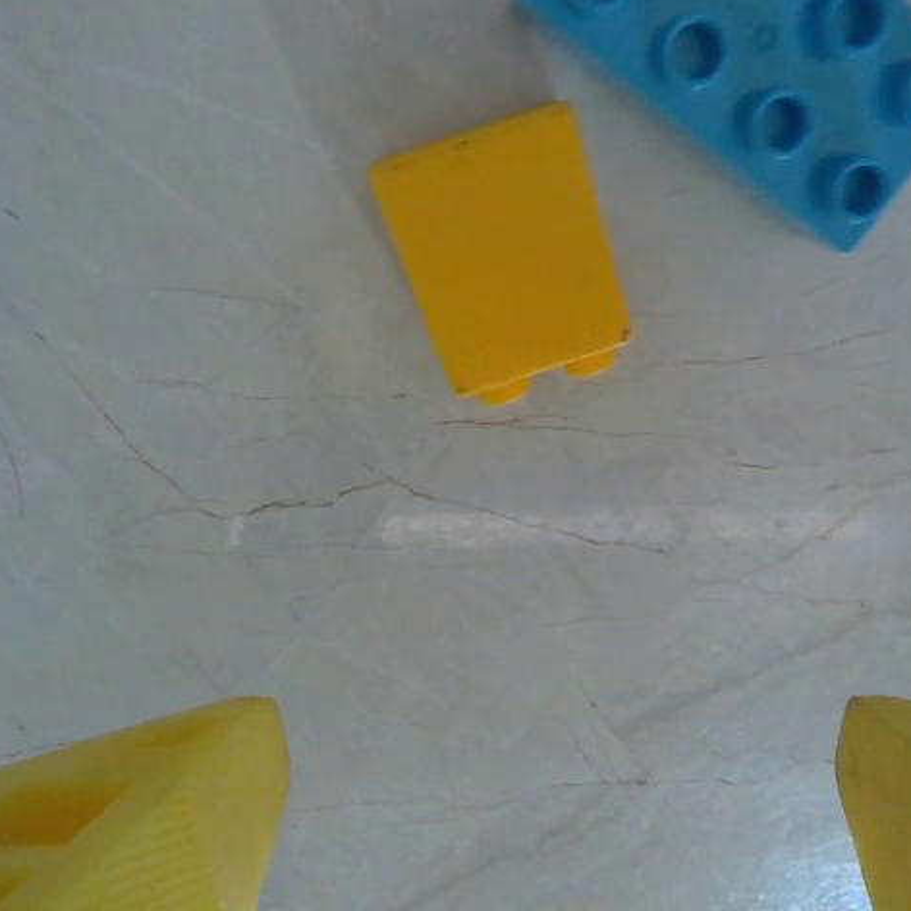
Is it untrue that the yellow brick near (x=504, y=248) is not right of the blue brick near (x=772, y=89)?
no
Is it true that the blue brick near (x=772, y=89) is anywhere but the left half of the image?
yes
